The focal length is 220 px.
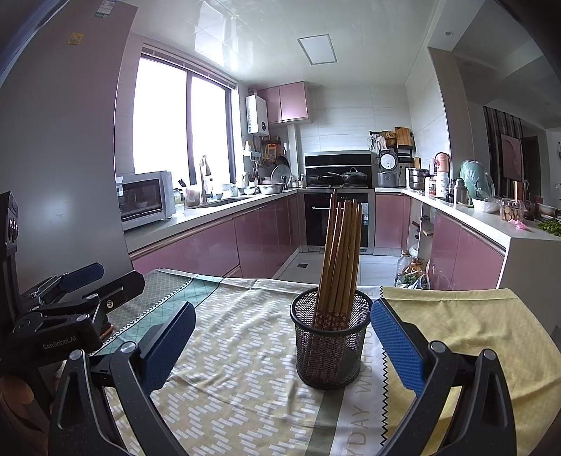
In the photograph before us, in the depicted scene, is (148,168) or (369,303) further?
(148,168)

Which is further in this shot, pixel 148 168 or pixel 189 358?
pixel 148 168

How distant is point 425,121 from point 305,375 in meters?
2.559

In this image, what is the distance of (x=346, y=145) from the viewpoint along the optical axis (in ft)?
8.556

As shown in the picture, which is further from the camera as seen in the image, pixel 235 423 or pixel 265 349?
pixel 265 349

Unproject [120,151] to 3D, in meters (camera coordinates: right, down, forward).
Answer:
(-1.004, -0.569, 0.973)

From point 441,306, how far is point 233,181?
2.515 meters

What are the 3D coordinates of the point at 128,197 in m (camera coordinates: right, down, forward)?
(-0.696, -0.206, 0.784)

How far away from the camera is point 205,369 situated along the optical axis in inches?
9.60

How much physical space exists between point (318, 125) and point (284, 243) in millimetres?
1763

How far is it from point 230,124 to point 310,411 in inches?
107.80

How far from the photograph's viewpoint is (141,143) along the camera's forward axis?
47.65 inches

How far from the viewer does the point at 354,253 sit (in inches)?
9.84

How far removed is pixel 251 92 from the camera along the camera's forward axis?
233.9 cm

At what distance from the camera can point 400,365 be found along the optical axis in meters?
0.072

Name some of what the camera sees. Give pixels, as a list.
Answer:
- round black wire-mesh cup [330, 342]

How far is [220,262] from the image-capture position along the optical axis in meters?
1.178

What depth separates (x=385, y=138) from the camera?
233.8 cm
